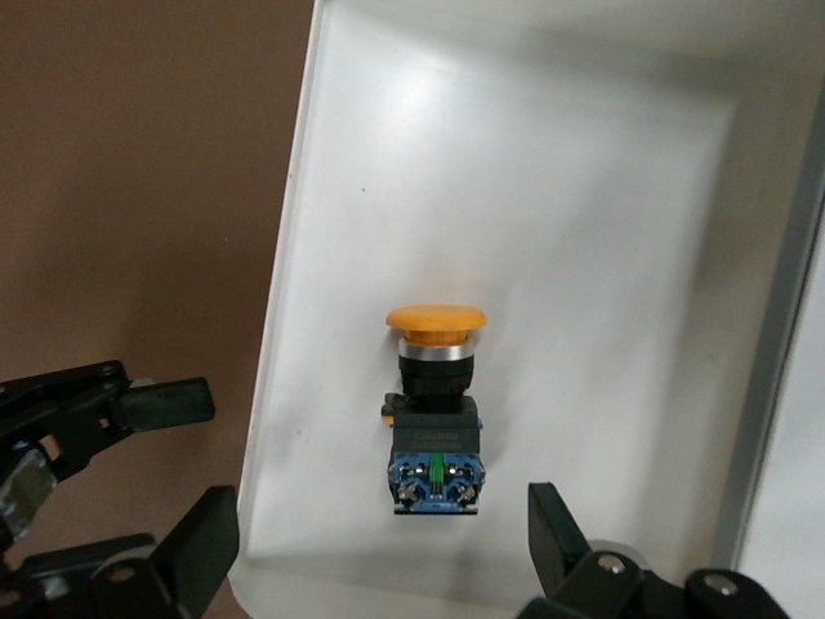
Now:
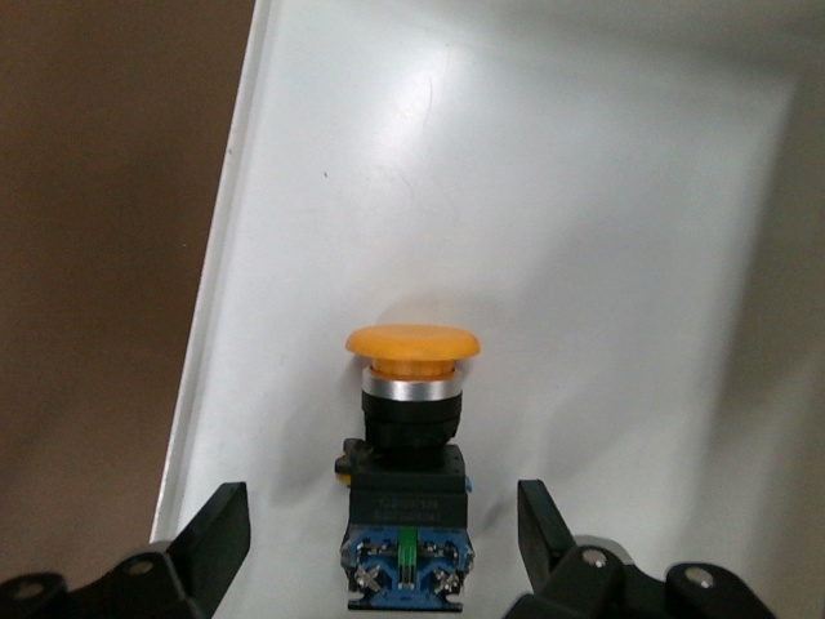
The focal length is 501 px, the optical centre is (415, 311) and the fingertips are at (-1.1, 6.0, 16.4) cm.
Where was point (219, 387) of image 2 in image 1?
[287, 358]
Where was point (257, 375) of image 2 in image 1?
[316, 346]
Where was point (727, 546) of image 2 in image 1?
[685, 458]
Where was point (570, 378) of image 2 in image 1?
[559, 339]
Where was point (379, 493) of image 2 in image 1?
[415, 429]
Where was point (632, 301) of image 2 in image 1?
[608, 277]
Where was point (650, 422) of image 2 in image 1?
[622, 371]
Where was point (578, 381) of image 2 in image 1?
[565, 341]
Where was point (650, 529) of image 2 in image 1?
[622, 455]
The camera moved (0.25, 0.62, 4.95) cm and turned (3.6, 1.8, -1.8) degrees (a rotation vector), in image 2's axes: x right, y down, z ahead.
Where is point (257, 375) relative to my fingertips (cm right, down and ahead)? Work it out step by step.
In image 1: (316, 346)
Lens distortion: small
Corrected for the turn = (316, 346) rotated by (-3.6, -1.8, 1.8) degrees = (297, 375)
Shift in x = 297 − 257 = 40 px
Pixels from centre = 297 − 415 = -118 px
Depth = (focal length × move right − pixels from centre × move ahead) / shift = (501 × 0.25 − (-118) × 4.95) / 40 = (125.25 − (-584.1)) / 40 = 709.35 / 40 = 17.7 cm
Right of the camera = (x − centre x) × depth / focal length = (257 − 415) × 17.7 / 501 = -5.6 cm
Down from the camera = (y − centre y) × depth / focal length = (375 − 311) × 17.7 / 501 = 2.3 cm
Offset = (right, down, depth) − fingertips = (-5.6, 2.3, 17.7) − (-1.1, 6.0, 16.4) = (-4.5, -3.7, 1.3) cm
Between the fingers? no
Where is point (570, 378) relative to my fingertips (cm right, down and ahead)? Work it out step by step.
In image 1: (559, 339)
Lens distortion: small
Corrected for the turn = (559, 339) rotated by (-3.6, -1.8, 1.8) degrees = (541, 375)
Shift in x = 541 − 570 = -29 px
Pixels from centre = 541 − 415 = 126 px
Depth = (focal length × move right − pixels from centre × move ahead) / shift = (501 × 0.25 − 126 × 4.95) / (-29) = (125.25 − 623.7) / (-29) = -498.45 / (-29) = 17.2 cm
Right of the camera = (x − centre x) × depth / focal length = (570 − 415) × 17.2 / 501 = 5.3 cm
Down from the camera = (y − centre y) × depth / focal length = (378 − 311) × 17.2 / 501 = 2.3 cm
Offset = (right, down, depth) − fingertips = (5.3, 2.3, 17.2) − (-1.1, 6.0, 16.4) = (6.4, -3.7, 0.8) cm
Between the fingers? no
